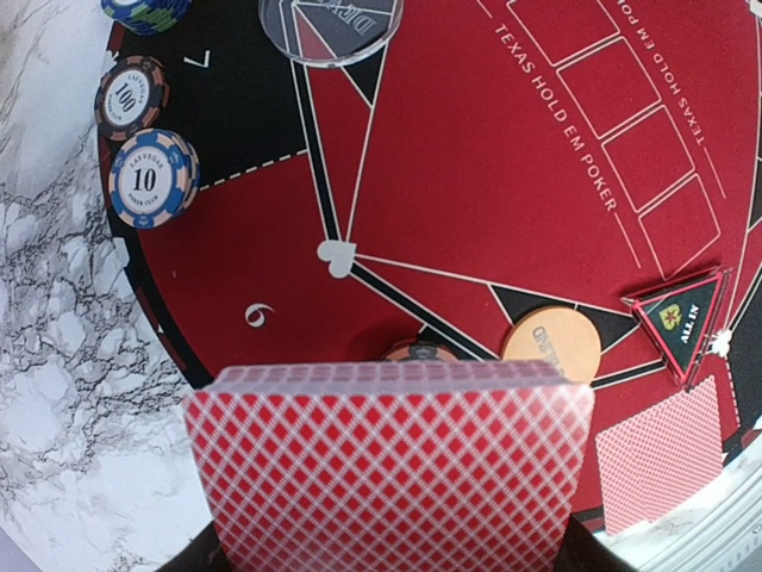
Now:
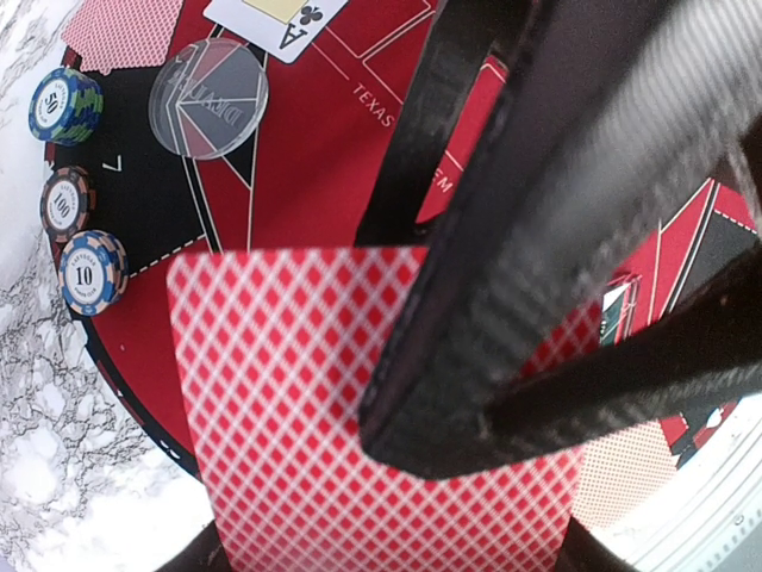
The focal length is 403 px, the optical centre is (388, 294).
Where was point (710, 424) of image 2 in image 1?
[756, 426]
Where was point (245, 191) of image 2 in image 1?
[365, 109]
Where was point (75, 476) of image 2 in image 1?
[84, 424]
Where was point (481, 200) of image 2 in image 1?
moved
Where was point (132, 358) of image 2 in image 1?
[185, 287]
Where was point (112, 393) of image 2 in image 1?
[150, 328]
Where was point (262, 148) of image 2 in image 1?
[390, 66]
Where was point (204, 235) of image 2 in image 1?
[306, 150]
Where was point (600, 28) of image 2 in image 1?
out of view
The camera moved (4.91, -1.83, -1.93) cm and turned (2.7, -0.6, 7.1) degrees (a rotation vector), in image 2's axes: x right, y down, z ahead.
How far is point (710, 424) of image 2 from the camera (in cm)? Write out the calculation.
Same point in image 1: (756, 426)
Lens distortion: too large to triangulate
Depth by eye ~ 19.2 cm
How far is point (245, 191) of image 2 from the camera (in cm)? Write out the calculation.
Same point in image 1: (365, 109)
Lens distortion: too large to triangulate
Depth by eye ~ 17.3 cm
